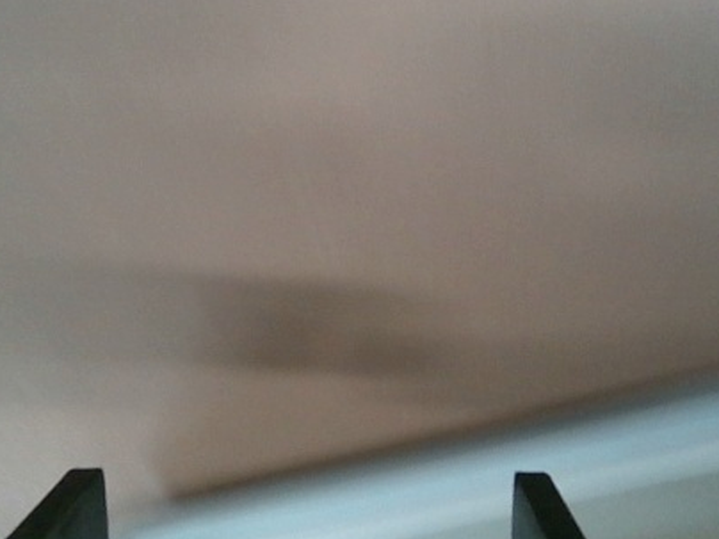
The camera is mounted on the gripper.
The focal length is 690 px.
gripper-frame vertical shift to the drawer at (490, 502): down 0.028 m
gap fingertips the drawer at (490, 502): 0.088 m
